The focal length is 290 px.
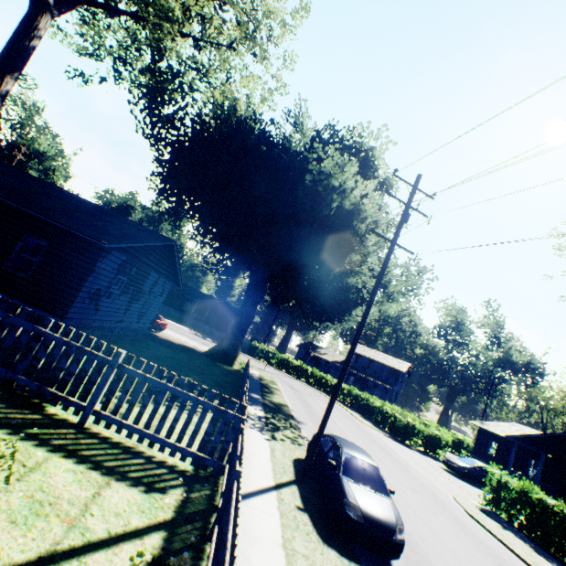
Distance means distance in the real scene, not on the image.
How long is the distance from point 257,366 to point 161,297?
60.0 feet

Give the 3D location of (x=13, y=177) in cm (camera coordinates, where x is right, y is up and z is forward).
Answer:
(-1332, 521, 1458)

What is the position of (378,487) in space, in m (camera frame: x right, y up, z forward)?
(2.75, -5.90, 8.42)

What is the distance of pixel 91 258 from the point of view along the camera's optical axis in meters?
12.2

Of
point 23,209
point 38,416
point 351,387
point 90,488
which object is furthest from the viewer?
point 351,387

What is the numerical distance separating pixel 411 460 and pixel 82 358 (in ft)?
72.4

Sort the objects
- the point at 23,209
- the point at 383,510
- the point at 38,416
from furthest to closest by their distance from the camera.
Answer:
the point at 23,209, the point at 383,510, the point at 38,416

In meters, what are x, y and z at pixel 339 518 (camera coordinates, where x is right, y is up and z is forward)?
(1.41, -5.85, 7.24)

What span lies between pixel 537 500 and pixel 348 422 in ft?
40.7

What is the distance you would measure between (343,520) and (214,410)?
415 cm

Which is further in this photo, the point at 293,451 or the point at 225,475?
the point at 293,451

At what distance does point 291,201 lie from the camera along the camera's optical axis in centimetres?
2106

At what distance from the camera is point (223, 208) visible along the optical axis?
65.5 feet

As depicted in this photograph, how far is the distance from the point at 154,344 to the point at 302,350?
1720 inches

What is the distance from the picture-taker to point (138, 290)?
56.1 feet

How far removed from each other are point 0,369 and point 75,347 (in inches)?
68.6

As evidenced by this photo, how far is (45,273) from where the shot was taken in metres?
11.9

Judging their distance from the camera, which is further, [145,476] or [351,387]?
[351,387]

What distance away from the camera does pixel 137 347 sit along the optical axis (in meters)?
17.8

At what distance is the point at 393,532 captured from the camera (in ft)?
23.4

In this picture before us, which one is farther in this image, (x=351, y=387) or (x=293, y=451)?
(x=351, y=387)

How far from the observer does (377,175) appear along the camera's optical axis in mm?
29773

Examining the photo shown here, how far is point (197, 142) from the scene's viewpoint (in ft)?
67.1
